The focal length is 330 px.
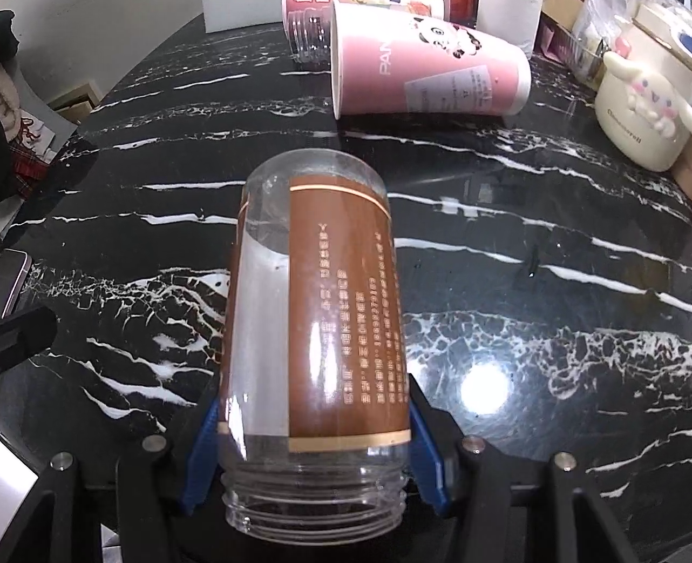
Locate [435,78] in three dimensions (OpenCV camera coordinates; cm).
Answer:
(5.9, -12.7, 17.5)

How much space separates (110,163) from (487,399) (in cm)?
33.7

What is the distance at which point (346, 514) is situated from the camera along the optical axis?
67 mm

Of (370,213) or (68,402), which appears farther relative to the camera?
(68,402)

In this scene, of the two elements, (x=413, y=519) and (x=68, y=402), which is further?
(x=68, y=402)

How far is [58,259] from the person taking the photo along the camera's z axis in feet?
0.613

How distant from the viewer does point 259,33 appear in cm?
34.6

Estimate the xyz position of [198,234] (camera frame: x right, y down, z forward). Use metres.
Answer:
(-0.088, -0.029, 0.185)

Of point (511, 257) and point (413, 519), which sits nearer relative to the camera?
point (413, 519)

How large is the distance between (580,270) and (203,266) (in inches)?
8.65

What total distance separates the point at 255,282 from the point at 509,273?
0.134m

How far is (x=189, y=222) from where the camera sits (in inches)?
7.46

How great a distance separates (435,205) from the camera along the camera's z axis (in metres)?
0.184

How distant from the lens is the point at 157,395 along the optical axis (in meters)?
0.140

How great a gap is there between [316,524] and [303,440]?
23 millimetres

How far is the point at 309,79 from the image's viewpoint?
10.34 inches

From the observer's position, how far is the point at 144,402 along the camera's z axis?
138 millimetres

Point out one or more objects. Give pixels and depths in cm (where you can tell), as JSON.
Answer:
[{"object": "black marble table", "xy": [557, 295], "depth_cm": 15.5}, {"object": "cream kettle", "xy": [649, 95]}, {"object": "brown label", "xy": [314, 344], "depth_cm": 8.0}]
